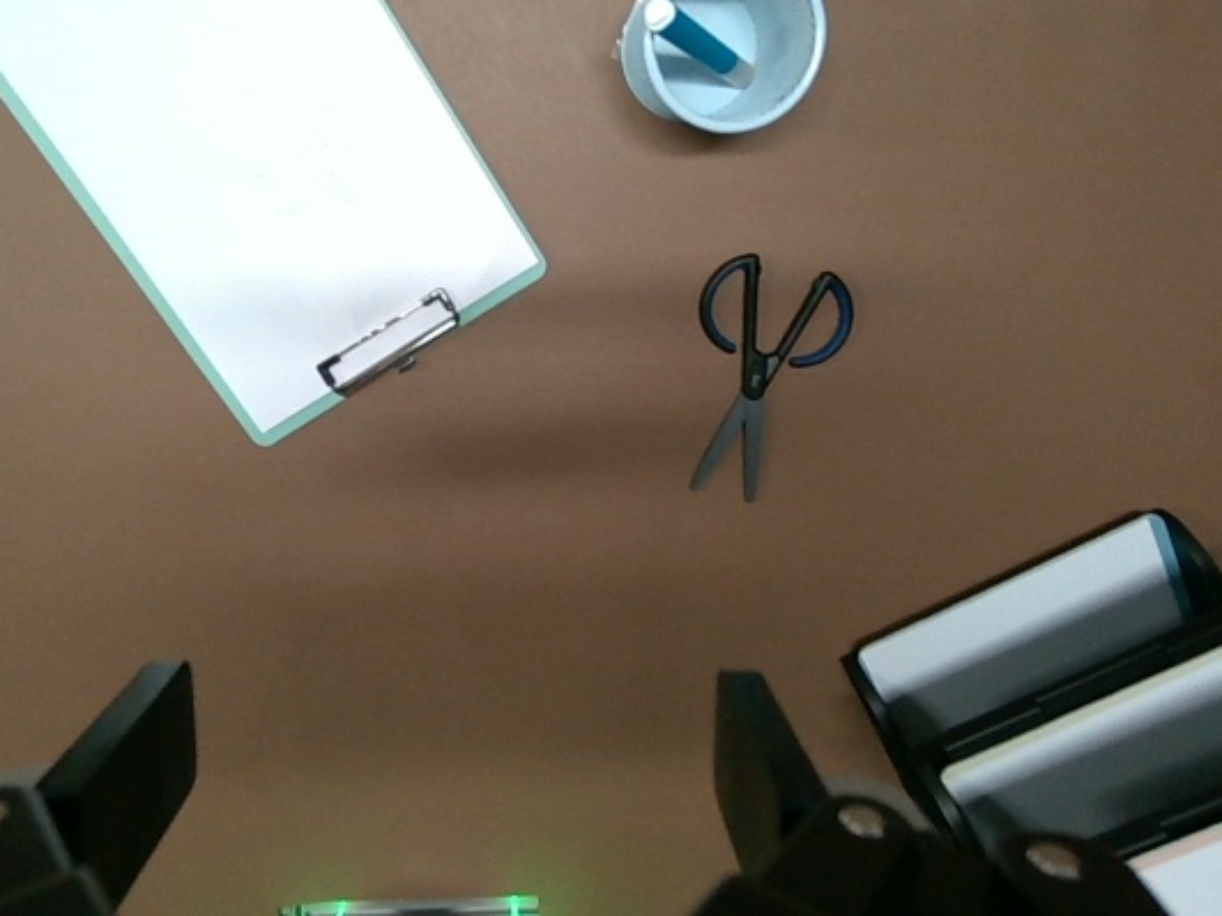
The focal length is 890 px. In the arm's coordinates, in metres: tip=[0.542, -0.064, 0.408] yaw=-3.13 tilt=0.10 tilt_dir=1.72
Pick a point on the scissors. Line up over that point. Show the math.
Scissors: pixel (765, 357)
Where the gripper would land: (487, 321)
Offset right in the picture ~ 0.177 m
Offset up in the picture ~ -0.026 m
Picture right, in the arm's axes = (cos(yaw), sin(yaw)) = (cos(-3.13), sin(-3.13)) = (-1.000, -0.012)
Picture up, in the arm's axes = (-sin(yaw), cos(yaw)) = (0.012, -1.000)
Move = offset right * picture right + offset up * picture up = 0.177 * (-1.000, -0.012) + (-0.026) * (0.012, -1.000) = (-0.177, 0.024) m
Goal = tip + move = (0.542, -0.064) + (-0.177, 0.024) = (0.365, -0.040) m
Distance to move = sqrt((-0.177)**2 + 0.024**2) = 0.179 m
Already lined up (within 0.02 m)? 0.179 >= 0.02, so no
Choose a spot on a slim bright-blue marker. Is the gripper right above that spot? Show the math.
Slim bright-blue marker: pixel (698, 35)
Where the gripper would land: (487, 321)
Offset right in the picture ~ 0.111 m
Offset up in the picture ~ 0.159 m
Picture right, in the arm's axes = (cos(yaw), sin(yaw)) = (cos(-3.13), sin(-3.13)) = (-1.000, -0.012)
Picture up, in the arm's axes = (-sin(yaw), cos(yaw)) = (0.012, -1.000)
Move = offset right * picture right + offset up * picture up = 0.111 * (-1.000, -0.012) + 0.159 * (0.012, -1.000) = (-0.109, -0.160) m
Goal = tip + move = (0.542, -0.064) + (-0.109, -0.160) = (0.433, -0.224) m
Distance to move = sqrt((-0.109)**2 + (-0.160)**2) = 0.194 m
Lined up (within 0.02 m)? 0.194 >= 0.02, so no
